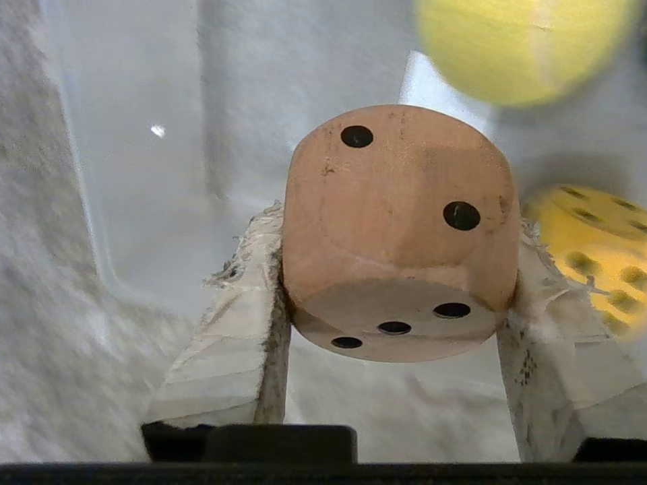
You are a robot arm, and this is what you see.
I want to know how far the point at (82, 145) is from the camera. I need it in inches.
10.6 inches
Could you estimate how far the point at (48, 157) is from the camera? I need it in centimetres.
28.3 centimetres
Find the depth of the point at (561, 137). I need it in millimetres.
185 millimetres
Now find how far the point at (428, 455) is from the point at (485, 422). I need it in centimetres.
5.6 centimetres
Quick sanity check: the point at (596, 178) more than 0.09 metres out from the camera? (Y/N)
Y
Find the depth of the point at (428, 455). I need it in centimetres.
30.6 centimetres
